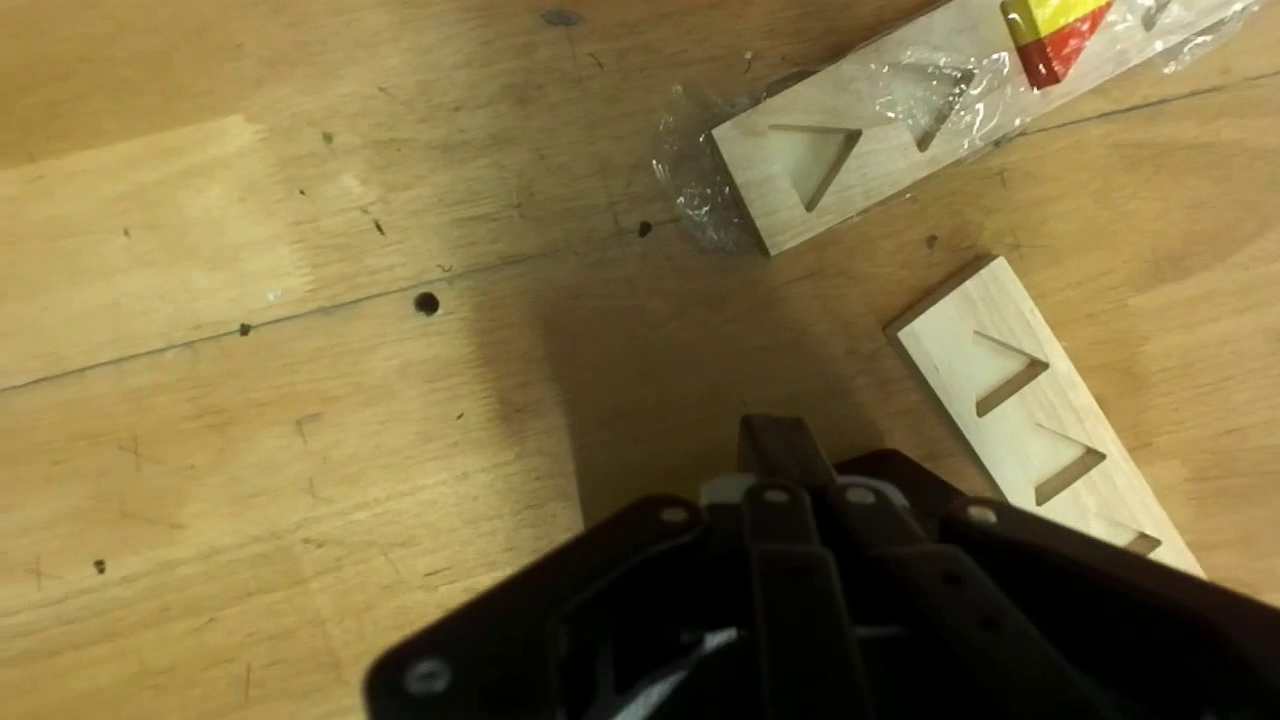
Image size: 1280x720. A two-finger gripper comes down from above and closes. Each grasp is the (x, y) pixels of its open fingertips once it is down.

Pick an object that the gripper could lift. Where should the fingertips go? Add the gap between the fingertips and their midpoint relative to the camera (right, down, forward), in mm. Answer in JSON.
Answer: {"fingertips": [[964, 496], [1107, 391]], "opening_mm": 75, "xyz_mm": [167, 34, 313]}

